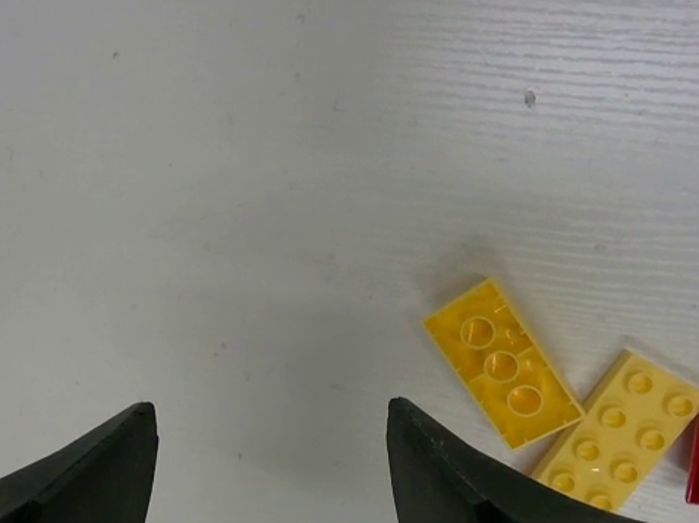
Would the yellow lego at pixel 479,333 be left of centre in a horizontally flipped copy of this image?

yes

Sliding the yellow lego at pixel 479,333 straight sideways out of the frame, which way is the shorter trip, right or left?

right

